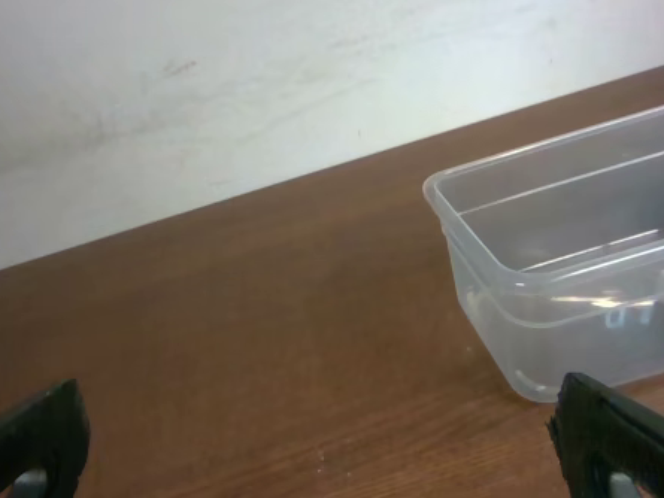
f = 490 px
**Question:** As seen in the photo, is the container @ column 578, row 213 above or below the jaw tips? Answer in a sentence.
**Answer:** The container @ column 578, row 213 appears above the jaw tips in the photo.

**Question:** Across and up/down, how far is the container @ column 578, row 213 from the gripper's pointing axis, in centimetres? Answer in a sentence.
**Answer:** To line the gripper up with the container @ column 578, row 213 in its own frame, it should move 18.3 cm right and 7.0 cm down.

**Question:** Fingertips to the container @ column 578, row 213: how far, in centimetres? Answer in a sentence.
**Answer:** Measured at the fingertips, my distance to the container @ column 578, row 213 is 31.6 cm.

